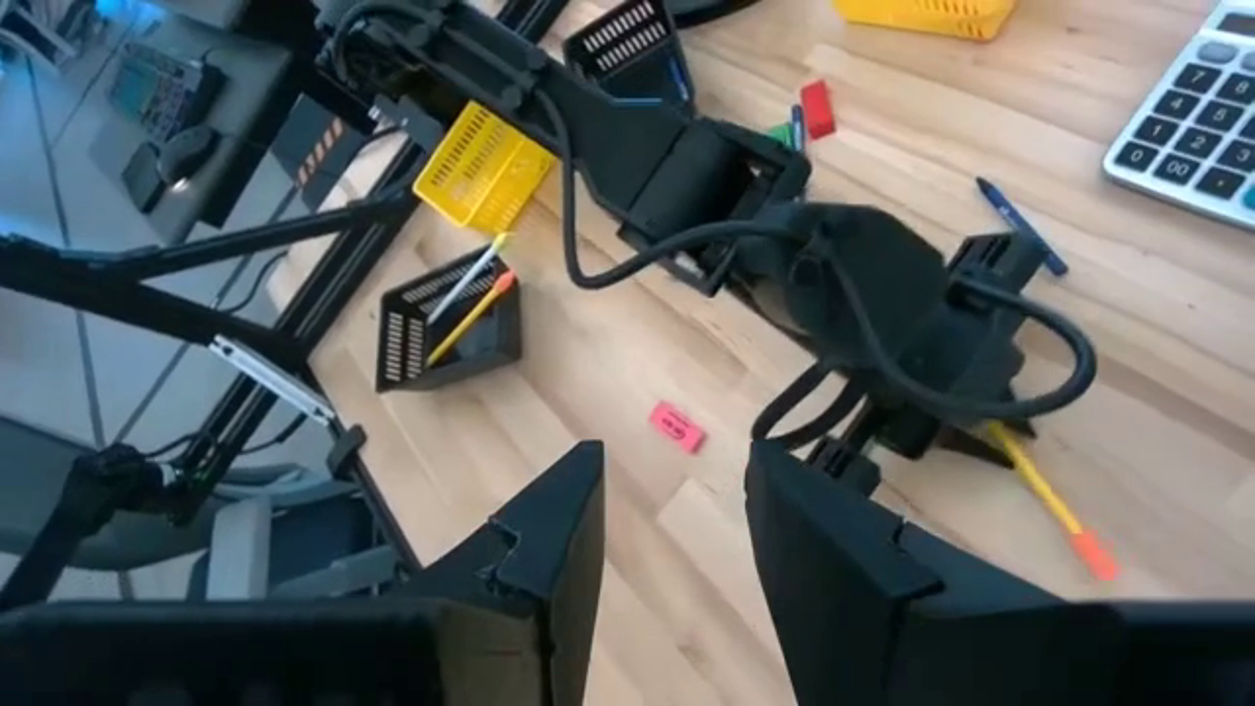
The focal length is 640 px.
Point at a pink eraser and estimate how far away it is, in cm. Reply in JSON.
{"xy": [669, 420], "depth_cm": 50.2}
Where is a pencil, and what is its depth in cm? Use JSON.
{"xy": [502, 283], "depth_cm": 54.8}
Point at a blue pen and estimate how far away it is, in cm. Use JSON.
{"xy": [1055, 265], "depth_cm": 39.5}
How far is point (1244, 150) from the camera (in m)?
0.35
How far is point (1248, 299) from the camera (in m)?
0.35
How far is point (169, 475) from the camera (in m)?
0.80
